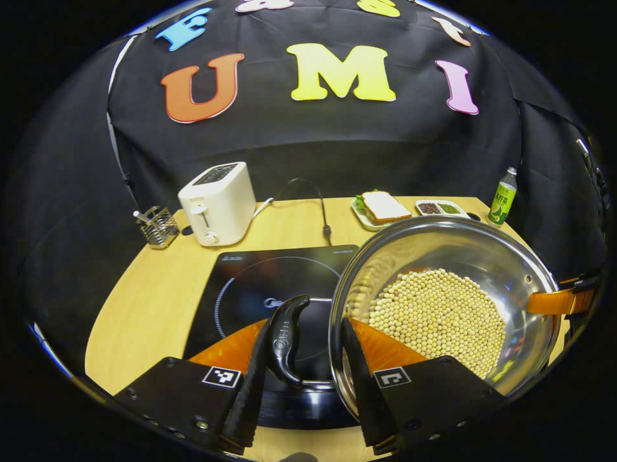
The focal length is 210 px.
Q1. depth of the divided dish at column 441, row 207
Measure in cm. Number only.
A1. 50.1

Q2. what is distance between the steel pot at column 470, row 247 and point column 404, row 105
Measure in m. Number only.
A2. 0.612

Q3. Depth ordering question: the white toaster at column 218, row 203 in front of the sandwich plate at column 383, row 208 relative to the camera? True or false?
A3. true

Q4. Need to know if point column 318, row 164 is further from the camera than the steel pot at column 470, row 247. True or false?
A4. true

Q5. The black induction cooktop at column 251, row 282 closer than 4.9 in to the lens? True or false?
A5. false

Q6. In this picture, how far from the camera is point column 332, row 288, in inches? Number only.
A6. 10.9

